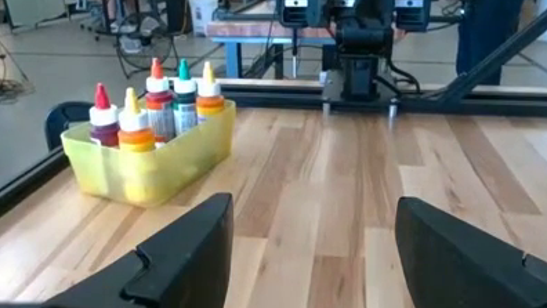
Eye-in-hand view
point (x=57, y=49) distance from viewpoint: 203 inches.
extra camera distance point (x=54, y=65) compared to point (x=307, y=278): 175 inches.
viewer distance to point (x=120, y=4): 191 inches.
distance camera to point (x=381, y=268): 15 inches.
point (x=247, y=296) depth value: 14 inches.
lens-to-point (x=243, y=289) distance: 14 inches.
